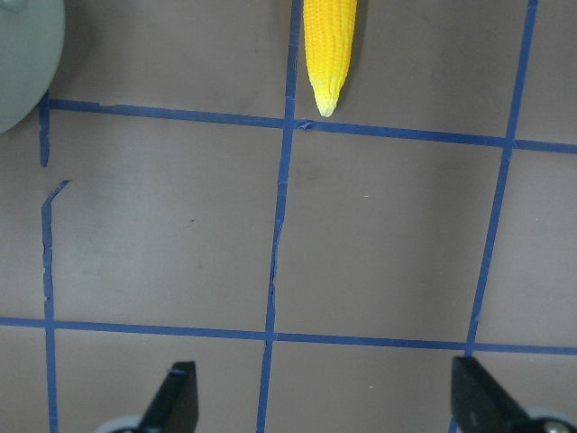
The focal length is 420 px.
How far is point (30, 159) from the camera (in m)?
0.423
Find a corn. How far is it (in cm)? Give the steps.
Pixel: (329, 18)
Edge pixels: (306, 58), (349, 58)
Apparent size = 349 − 306 = 43 px
Real size ≈ 4.0 cm
Depth = focal length × real size / apparent size = 420 × 4.0 / 43 = 39.1 cm
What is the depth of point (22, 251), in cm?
44.3
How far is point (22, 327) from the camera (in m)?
0.460
